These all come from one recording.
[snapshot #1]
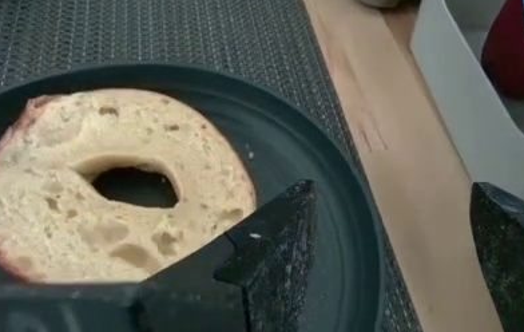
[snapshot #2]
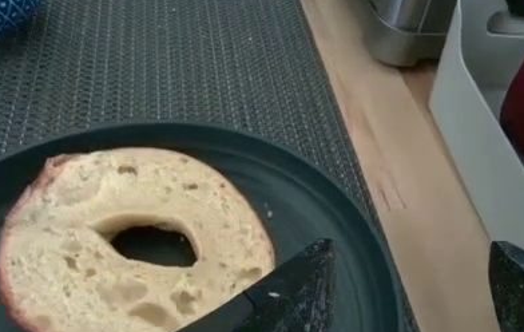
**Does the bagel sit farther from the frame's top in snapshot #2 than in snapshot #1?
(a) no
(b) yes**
b

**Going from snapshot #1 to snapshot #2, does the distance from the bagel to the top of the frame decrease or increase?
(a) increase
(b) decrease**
a

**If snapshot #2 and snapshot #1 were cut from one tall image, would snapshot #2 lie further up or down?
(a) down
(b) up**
b

